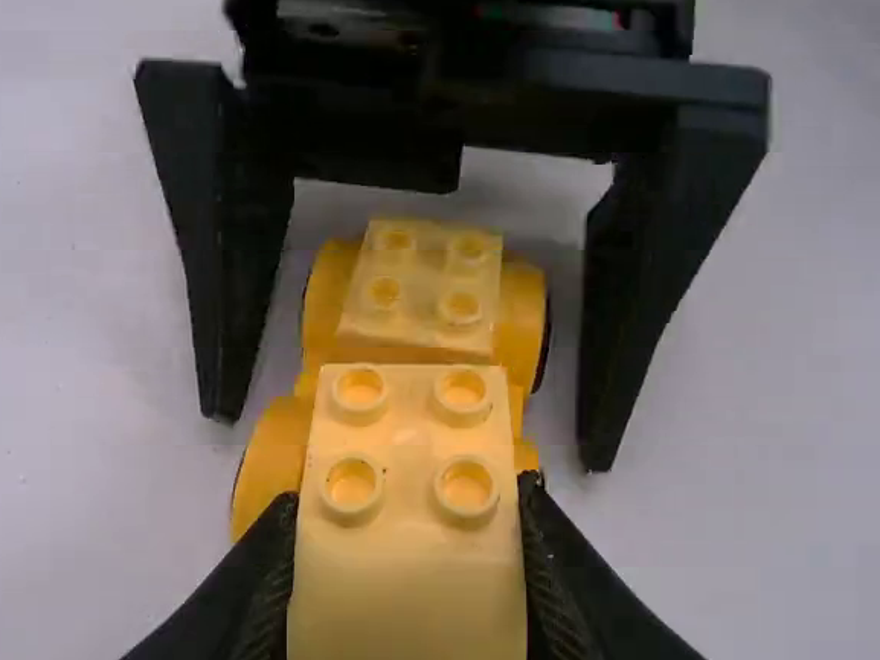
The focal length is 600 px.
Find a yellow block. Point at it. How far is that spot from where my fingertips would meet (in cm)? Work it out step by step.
Where the fingertips would meet: pixel (408, 520), depth ~ 9.5 cm
Yellow block: pixel (407, 554), depth ~ 7.9 cm
Forward = object depth - fingertip depth = 7.9 - 9.5 = -1.6 cm
Right of the fingertips ~ 0.0 cm
Down from the fingertips ~ -0.1 cm
Distance = sqrt(forward**2 + right**2 + down**2) = sqrt((-1.6)**2 + 0.0**2 + (-0.1)**2) = 1.6 cm
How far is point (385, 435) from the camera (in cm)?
9.3
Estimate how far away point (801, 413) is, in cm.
15.9
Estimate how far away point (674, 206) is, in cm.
11.9
